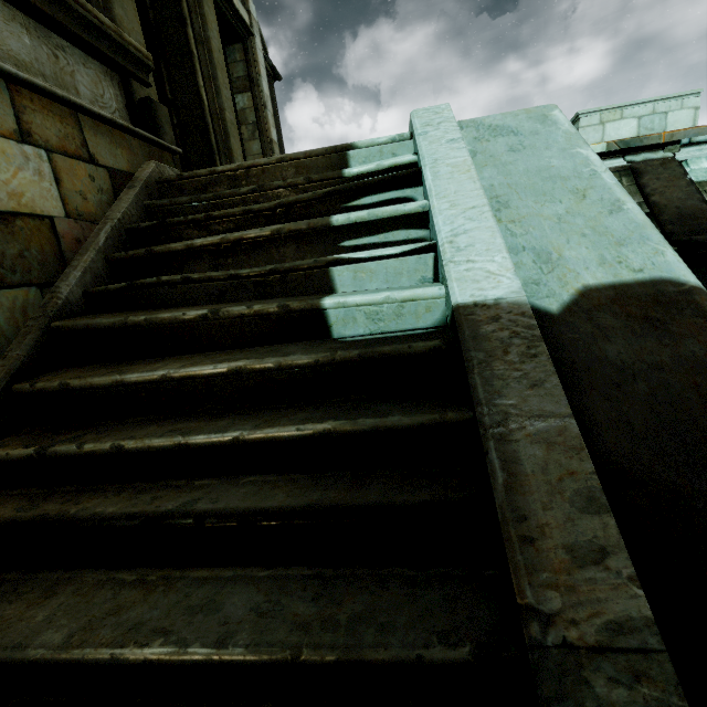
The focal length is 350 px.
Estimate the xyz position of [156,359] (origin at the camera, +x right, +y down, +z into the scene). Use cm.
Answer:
(-117, 4, 209)

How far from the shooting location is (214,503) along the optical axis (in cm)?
143

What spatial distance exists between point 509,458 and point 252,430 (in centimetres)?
103

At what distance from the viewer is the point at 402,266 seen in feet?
6.85

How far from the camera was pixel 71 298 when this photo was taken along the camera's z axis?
7.61 feet

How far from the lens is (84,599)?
4.40 feet

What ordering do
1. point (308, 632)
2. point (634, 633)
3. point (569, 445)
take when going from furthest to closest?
1. point (569, 445)
2. point (308, 632)
3. point (634, 633)

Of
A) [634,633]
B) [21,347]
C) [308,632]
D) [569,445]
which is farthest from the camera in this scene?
[21,347]

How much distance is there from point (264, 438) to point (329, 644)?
0.75 m

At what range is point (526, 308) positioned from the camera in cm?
155

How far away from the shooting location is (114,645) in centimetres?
115

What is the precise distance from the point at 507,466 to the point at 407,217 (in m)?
1.70

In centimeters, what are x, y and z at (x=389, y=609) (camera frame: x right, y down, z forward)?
(12, 83, 114)

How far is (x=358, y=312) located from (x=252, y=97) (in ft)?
29.4

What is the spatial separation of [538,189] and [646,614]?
218 centimetres

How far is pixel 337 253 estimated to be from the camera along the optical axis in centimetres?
240

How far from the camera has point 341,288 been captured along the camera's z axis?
217 centimetres

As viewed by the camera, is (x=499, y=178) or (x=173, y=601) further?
(x=499, y=178)

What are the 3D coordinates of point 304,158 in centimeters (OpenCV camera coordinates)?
(-43, -170, 308)

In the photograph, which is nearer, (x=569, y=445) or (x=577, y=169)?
(x=569, y=445)

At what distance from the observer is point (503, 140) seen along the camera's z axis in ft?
8.59

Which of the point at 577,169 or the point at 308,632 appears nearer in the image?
the point at 308,632

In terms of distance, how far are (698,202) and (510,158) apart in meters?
4.78
